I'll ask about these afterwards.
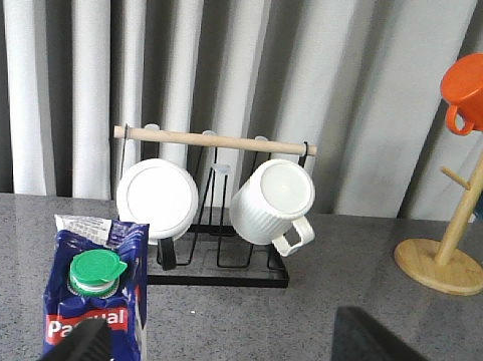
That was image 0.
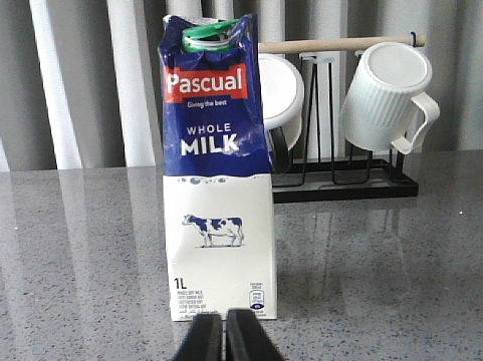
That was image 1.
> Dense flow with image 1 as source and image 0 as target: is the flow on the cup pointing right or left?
left
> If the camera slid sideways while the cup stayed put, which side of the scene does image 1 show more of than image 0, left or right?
left
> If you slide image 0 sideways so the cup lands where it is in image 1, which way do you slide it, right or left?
right
